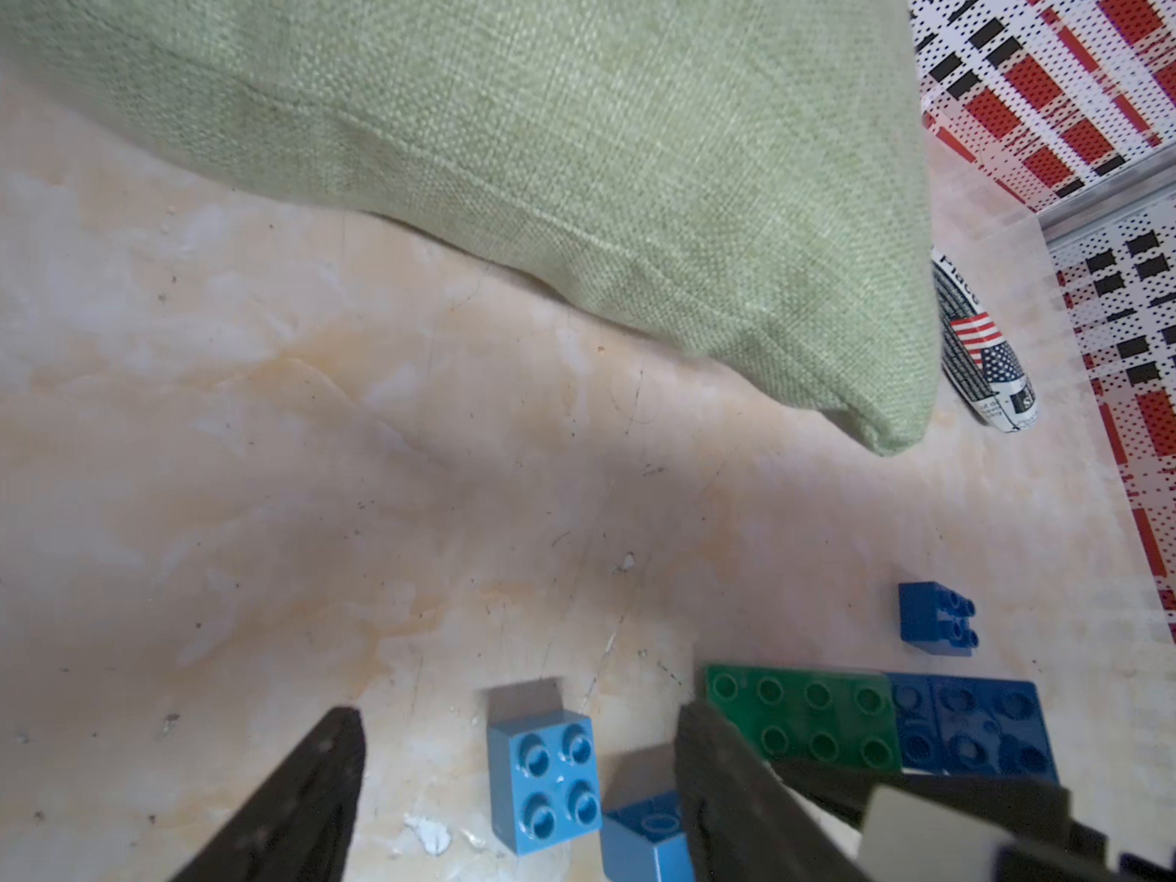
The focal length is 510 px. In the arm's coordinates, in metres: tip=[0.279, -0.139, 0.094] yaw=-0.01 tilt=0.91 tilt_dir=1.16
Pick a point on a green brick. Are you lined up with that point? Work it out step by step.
Green brick: pixel (822, 717)
Going straight down, the gripper lands at: (402, 690)
Offset right in the image ≈ 0.146 m
Offset up in the image ≈ -0.011 m
Image right, in the arm's axes = (cos(yaw), sin(yaw)) = (cos(-0.01), sin(-0.01)) = (1.000, -0.010)
Image up, in the arm's axes = (-sin(yaw), cos(yaw)) = (0.010, 1.000)
Move = offset right × image right + offset up × image up = 0.146 × (1.000, -0.010) + (-0.011) × (0.010, 1.000) = (0.146, -0.012) m
Goal = tip + move = (0.279, -0.139) + (0.146, -0.012) = (0.425, -0.151) m
Length of the move = √(0.146² + (-0.012)²) = 0.146 m
Lined up (within 0.02 m)? 0.146 ≥ 0.02, so no
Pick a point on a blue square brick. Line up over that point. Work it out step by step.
Blue square brick: pixel (937, 613)
Going straight down, the gripper lands at: (402, 690)
Offset right in the image ≈ 0.287 m
Offset up in the image ≈ 0.027 m
Image right, in the arm's axes = (cos(yaw), sin(yaw)) = (cos(-0.01), sin(-0.01)) = (1.000, -0.010)
Image up, in the arm's axes = (-sin(yaw), cos(yaw)) = (0.010, 1.000)
Move = offset right × image right + offset up × image up = 0.287 × (1.000, -0.010) + 0.027 × (0.010, 1.000) = (0.287, 0.024) m
Goal = tip + move = (0.279, -0.139) + (0.287, 0.024) = (0.566, -0.115) m
Length of the move = √(0.287² + 0.024²) = 0.288 m
Lined up before the move (within 0.02 m)? 0.288 ≥ 0.02, so no
